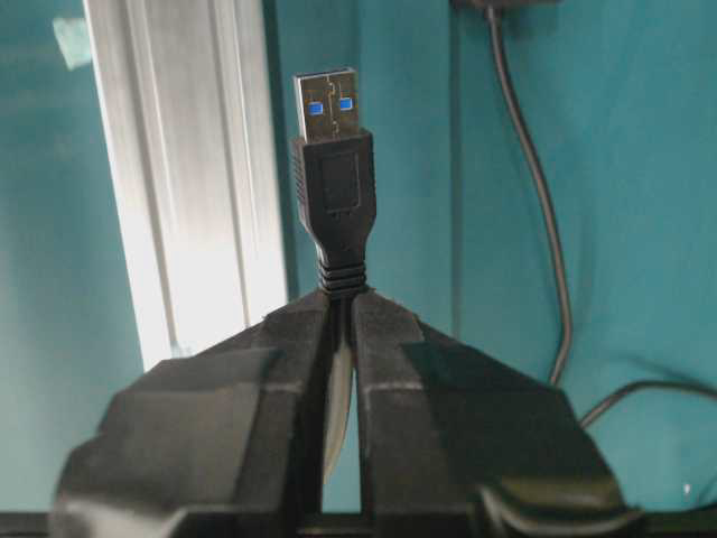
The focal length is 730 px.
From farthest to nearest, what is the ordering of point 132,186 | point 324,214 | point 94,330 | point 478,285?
point 478,285 → point 94,330 → point 132,186 → point 324,214

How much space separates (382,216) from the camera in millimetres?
323

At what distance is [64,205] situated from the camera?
0.916 ft

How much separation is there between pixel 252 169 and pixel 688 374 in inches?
11.29

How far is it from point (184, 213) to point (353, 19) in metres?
0.101

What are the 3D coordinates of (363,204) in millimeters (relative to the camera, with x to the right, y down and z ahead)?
(0, -17, 152)

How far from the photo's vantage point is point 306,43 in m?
0.286

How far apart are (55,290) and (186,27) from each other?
11.5cm

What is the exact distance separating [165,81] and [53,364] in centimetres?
12.7

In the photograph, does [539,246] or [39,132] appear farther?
[539,246]

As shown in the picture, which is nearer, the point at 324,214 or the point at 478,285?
the point at 324,214

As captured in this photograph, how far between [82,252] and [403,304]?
141mm

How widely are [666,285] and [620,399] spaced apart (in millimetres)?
69

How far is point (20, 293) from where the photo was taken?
0.937 feet

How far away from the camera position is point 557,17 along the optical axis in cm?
31.6

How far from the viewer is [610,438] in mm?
422

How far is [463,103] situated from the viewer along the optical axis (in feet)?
1.034

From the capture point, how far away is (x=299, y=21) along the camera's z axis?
0.926 feet

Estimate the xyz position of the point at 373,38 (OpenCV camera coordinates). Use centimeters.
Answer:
(0.4, -9.9, 29.5)

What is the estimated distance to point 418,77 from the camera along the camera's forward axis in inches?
12.03

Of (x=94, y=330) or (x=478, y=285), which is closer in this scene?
(x=94, y=330)

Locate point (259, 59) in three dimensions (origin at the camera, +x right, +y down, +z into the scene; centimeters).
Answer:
(-3.7, -8.0, 26.2)

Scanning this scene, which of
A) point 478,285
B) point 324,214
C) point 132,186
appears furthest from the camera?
point 478,285
